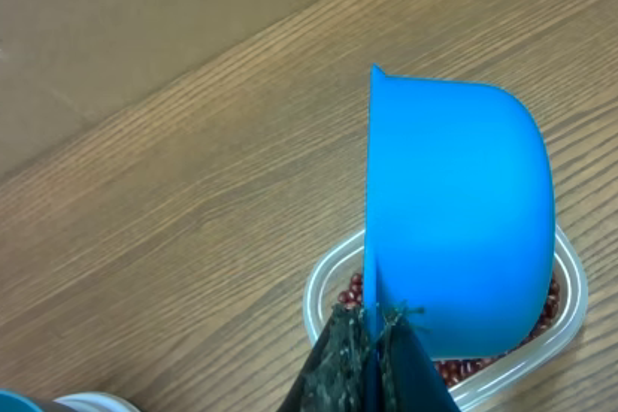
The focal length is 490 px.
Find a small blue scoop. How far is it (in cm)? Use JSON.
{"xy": [460, 200], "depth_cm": 9.8}
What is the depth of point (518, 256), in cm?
9.8
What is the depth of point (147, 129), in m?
0.481
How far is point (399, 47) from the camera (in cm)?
45.5
